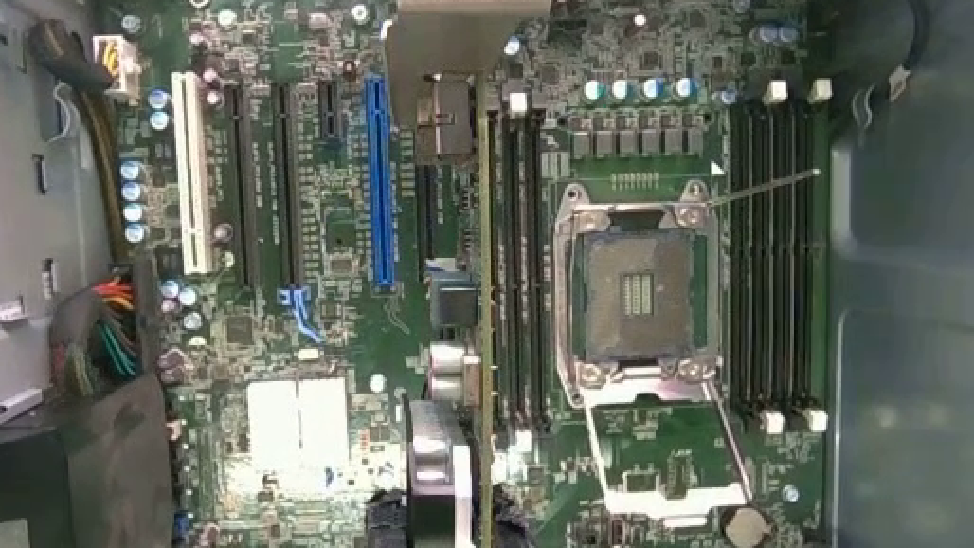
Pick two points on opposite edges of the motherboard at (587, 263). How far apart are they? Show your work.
Real size ≈ 29.4 cm
Opposite edges: (161, 292), (822, 248)
Apparent size = √((822 - 161)² + (292 - 248)²) = 662 px
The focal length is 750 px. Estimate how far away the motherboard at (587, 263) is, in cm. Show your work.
Depth = focal length × real size / apparent size = 750 × 29.4 / 662 = 33.3 cm
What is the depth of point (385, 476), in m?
0.338
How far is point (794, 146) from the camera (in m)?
0.326
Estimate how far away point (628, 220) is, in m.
0.329
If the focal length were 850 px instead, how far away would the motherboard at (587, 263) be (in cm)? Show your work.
Depth = focal length × real size / apparent size = 850 × 29.4 / 662 = 37.7 cm
